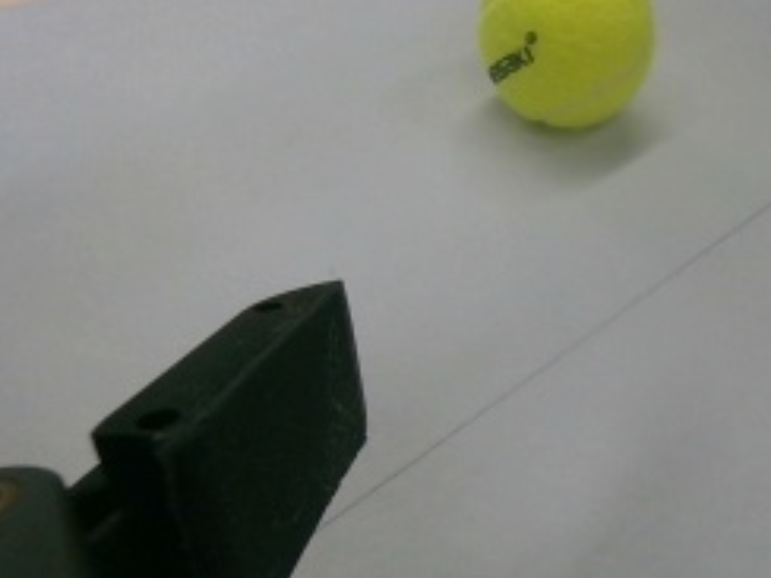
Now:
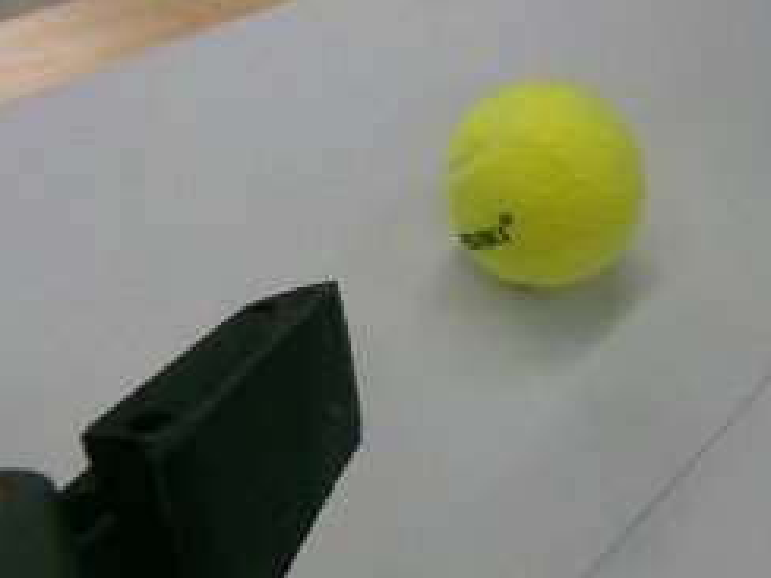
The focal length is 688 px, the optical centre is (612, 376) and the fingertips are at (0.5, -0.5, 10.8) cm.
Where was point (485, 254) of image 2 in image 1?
[509, 82]
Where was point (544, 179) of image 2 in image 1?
[565, 0]
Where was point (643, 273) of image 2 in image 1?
[651, 127]
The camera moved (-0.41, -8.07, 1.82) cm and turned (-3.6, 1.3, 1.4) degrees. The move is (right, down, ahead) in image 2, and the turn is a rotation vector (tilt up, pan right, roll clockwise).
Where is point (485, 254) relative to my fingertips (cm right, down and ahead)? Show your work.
Match in image 1: (509, 82)
Lens distortion: small
Without the rotation = (509, 82) rotated by (3.6, -1.3, -1.4) degrees = (482, 31)
Disparity in y = 31 - 254 = -223 px
Pixels from centre = 31 - 376 = -345 px
Depth = (focal length · move down - pixels from centre · move ahead) / disparity = (688 · (-8.07) - (-345) · 1.82) / (-223) = (-5552.16 - (-627.9)) / (-223) = -4924.26 / (-223) = 22.1 cm
Right of the camera = (x - centre x) · depth / focal length = (485 - 612) · 22.1 / 688 = -4.1 cm
Down from the camera = (y - centre y) · depth / focal length = (254 - 376) · 22.1 / 688 = -3.9 cm
From the fingertips = (right, down, depth) - fingertips = (-4.1, -3.9, 22.1) - (0.5, -0.5, 10.8) = (-4.6, -3.4, 11.3) cm
Between the fingers? no
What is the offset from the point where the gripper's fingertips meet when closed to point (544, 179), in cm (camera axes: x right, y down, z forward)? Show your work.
Match in image 1: (565, 0)
Lens distortion: small
Without the rotation = (565, 0) rotated by (3.6, -1.3, -1.4) degrees = (537, -58)
Disparity in y = -58 - 179 = -237 px
Pixels from centre = -58 - 376 = -434 px
Depth = (focal length · move down - pixels from centre · move ahead) / disparity = (688 · (-8.07) - (-434) · 1.82) / (-237) = (-5552.16 - (-789.88)) / (-237) = -4762.28 / (-237) = 20.1 cm
Right of the camera = (x - centre x) · depth / focal length = (544 - 612) · 20.1 / 688 = -2.0 cm
Down from the camera = (y - centre y) · depth / focal length = (179 - 376) · 20.1 / 688 = -5.8 cm
From the fingertips = (right, down, depth) - fingertips = (-2.0, -5.8, 20.1) - (0.5, -0.5, 10.8) = (-2.5, -5.3, 9.3) cm
Between the fingers? no
